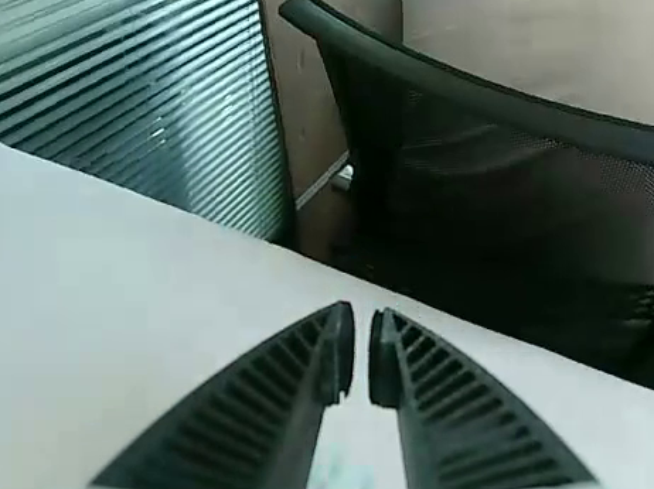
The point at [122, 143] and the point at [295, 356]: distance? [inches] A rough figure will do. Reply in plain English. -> roughly 40 in
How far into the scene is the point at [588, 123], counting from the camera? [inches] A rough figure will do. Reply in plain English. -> 18 in, roughly.
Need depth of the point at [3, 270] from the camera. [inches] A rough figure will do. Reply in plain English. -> It's about 22 in away.
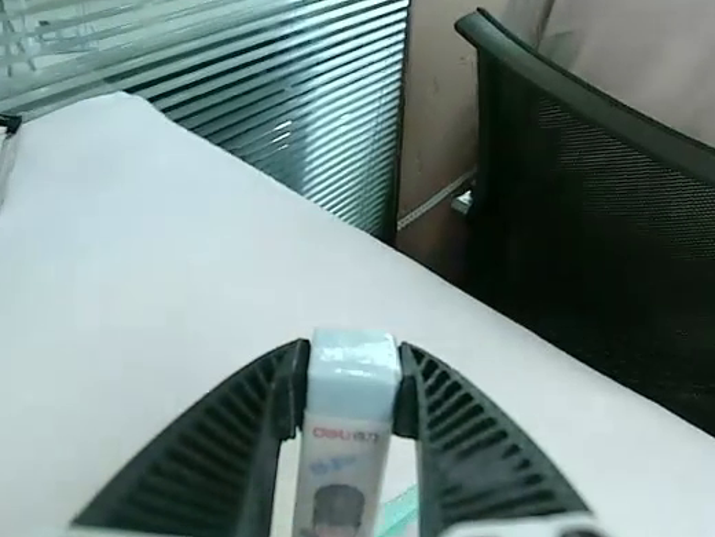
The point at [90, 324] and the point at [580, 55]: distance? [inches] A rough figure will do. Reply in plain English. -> roughly 18 in
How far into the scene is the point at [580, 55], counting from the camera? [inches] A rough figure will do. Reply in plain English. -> 22 in, roughly.
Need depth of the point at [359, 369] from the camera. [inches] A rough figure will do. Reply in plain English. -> It's about 5 in away.
